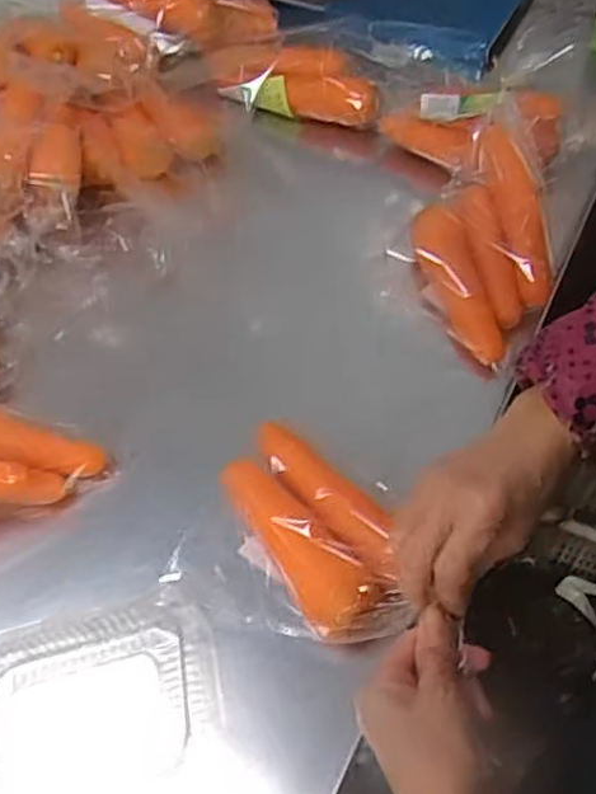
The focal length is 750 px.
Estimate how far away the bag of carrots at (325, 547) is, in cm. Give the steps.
Opposite edges: (260, 427), (393, 633)
True size: about 18.6 cm
Size in pixels = sqrt((393 - 260)^2 + (633 - 427)^2) = 245 px
Depth = focal length * true size / size in pixels = 750 * 18.6 / 245 = 56.9 cm
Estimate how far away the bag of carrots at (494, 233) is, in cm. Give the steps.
Opposite edges: (496, 119), (486, 370)
True size: about 24.0 cm
Size in pixels = sqrt((496 - 486)^2 + (370 - 119)^2) = 251 px
Depth = focal length * true size / size in pixels = 750 * 24.0 / 251 = 71.7 cm
